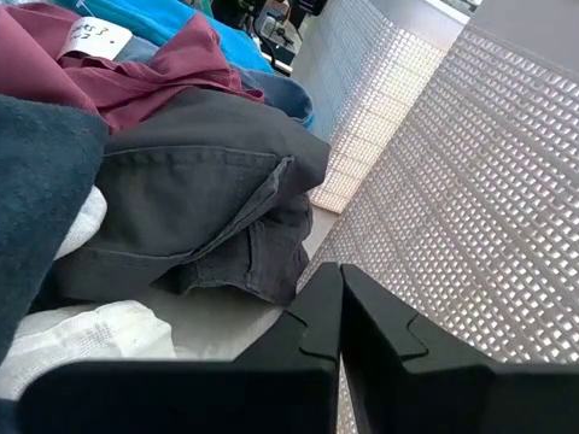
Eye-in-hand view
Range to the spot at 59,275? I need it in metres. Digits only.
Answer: 0.180
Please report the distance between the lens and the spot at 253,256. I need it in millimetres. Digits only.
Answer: 238
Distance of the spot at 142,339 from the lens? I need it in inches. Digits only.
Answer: 6.8
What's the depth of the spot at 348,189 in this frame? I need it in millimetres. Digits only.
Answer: 388
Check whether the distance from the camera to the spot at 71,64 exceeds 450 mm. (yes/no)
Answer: No.
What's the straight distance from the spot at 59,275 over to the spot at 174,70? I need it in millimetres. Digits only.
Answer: 138
